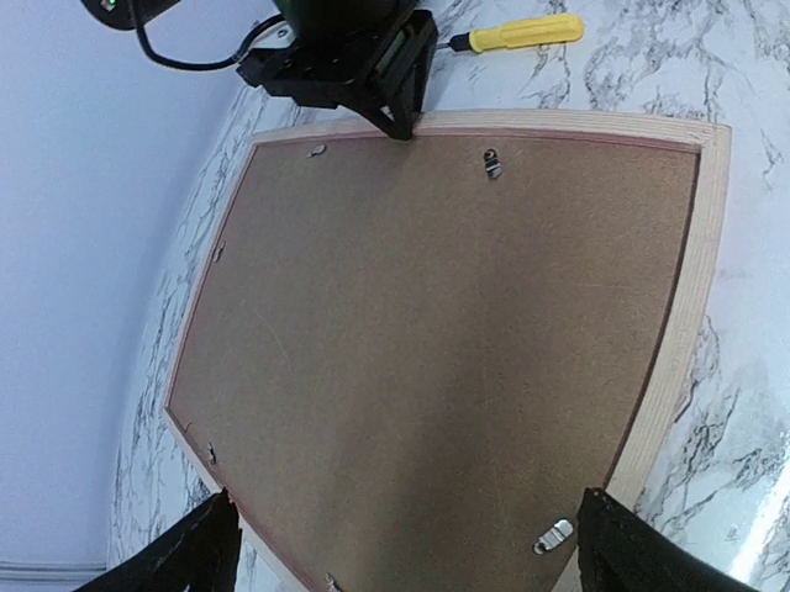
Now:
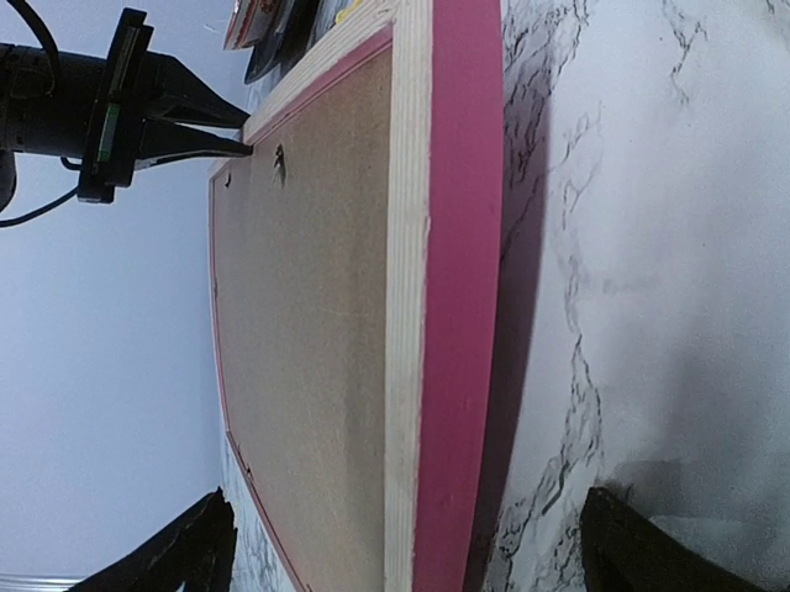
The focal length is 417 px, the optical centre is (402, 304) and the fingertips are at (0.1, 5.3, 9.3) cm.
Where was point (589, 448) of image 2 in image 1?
[711, 369]
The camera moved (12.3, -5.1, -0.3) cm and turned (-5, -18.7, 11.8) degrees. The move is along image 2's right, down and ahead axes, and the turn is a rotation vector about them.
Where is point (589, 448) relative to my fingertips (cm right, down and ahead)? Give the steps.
Same point in image 1: (711, 369)
Lens distortion: too large to triangulate
Depth by eye ≈ 9.6 cm
Right of the camera ≈ 4.8 cm
Down from the camera ≈ 3.7 cm
From the fingertips = (right, down, depth) - fingertips = (4.8, 3.7, 9.6) - (0.1, 5.3, 9.3) = (4.7, -1.6, 0.3) cm
Between the fingers? maybe
